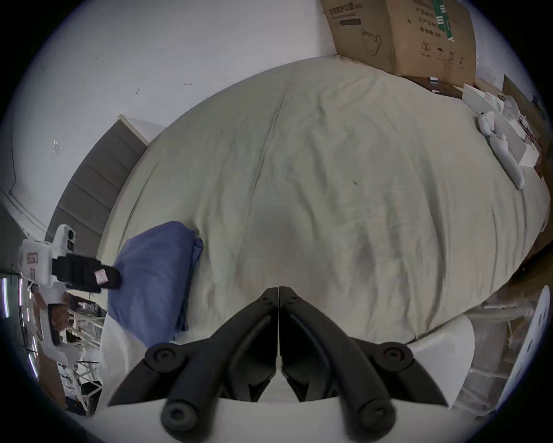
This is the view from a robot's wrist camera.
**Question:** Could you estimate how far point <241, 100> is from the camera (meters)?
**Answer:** 0.47 m, roughly.

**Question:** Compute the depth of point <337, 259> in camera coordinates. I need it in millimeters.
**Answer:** Around 148 mm.

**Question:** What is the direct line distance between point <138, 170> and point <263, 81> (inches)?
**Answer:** roughly 30 in

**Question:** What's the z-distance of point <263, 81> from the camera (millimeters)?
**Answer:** It's about 528 mm away.

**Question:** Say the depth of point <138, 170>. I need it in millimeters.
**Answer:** Roughly 641 mm.

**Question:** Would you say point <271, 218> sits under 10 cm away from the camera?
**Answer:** No.

